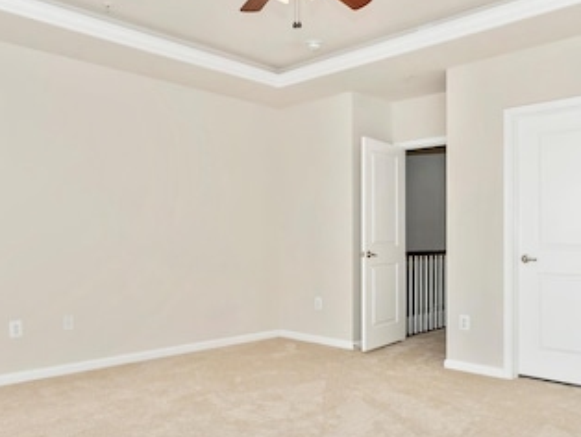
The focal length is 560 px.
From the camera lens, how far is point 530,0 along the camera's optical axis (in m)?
3.79

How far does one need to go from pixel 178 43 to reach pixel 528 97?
2829 mm

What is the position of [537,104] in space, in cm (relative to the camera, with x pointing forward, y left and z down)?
(438, -189, -86)

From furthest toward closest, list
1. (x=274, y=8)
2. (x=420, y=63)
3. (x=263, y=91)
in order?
(x=263, y=91), (x=420, y=63), (x=274, y=8)

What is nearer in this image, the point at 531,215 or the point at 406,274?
the point at 531,215

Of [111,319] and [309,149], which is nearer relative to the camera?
[111,319]

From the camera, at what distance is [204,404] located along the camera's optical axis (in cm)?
375

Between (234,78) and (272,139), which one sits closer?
(234,78)

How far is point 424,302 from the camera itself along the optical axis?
6785mm

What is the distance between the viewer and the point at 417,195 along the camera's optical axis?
8093 mm

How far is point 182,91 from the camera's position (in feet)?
18.1

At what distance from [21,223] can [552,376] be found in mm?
4313

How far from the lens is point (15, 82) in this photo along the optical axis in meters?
4.43

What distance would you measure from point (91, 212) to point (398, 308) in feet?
10.6

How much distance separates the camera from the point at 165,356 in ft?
17.1

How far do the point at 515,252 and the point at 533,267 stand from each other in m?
0.18

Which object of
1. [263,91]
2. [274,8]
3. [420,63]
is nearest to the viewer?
[274,8]

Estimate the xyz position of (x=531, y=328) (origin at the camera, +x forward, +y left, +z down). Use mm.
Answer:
(4421, -1902, 875)

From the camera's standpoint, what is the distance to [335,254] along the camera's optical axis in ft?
19.1

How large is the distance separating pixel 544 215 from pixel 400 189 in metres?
1.82

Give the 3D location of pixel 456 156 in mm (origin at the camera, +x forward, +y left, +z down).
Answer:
(4872, -1421, -523)

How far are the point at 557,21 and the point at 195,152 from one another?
131 inches

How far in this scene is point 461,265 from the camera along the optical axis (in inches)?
189
